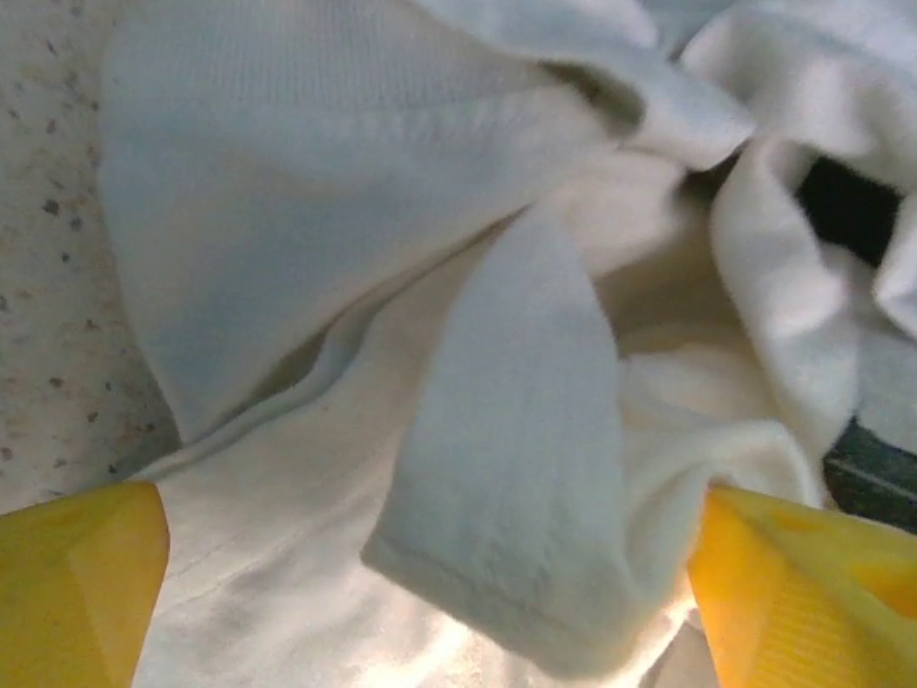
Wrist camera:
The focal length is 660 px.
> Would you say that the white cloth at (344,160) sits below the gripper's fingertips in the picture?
No
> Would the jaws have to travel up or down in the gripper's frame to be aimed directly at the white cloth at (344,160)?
Up
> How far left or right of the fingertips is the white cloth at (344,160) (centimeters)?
Left by 1.2 cm
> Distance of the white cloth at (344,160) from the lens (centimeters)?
9.8 cm
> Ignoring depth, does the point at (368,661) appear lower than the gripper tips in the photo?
Yes
